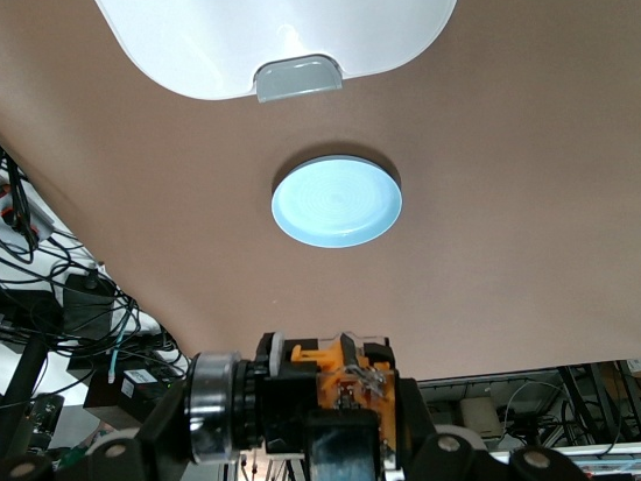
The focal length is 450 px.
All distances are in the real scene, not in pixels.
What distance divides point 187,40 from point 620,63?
473 millimetres

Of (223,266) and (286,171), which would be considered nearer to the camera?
(286,171)

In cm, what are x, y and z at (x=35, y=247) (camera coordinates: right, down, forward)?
(-42.4, 1.0, 67.0)

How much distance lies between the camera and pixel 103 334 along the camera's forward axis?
3.067ft

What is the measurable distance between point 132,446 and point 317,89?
0.28 meters

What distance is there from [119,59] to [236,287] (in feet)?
1.48

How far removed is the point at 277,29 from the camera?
0.30 metres

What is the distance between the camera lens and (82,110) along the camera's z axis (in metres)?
0.52

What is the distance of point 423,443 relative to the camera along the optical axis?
11.5cm

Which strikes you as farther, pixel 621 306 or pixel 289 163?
pixel 621 306

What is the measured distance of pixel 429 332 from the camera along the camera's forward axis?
993 mm

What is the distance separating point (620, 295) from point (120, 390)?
1.09 meters

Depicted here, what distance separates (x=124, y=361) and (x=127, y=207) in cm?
49.5

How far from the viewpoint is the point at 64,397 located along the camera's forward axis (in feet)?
3.87

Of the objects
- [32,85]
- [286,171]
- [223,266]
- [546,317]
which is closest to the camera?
[32,85]

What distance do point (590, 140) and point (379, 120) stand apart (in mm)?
285

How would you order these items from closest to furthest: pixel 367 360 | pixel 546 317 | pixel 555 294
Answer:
1. pixel 367 360
2. pixel 555 294
3. pixel 546 317

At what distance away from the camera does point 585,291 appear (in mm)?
884

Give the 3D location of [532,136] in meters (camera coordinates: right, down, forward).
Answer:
(0.273, -0.134, 0.573)

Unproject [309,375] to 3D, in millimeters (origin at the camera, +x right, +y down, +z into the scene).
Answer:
(-3, 40, 135)

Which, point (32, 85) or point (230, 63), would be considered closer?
point (230, 63)

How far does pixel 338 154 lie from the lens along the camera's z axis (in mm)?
586

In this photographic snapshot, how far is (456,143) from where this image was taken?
58.0 centimetres
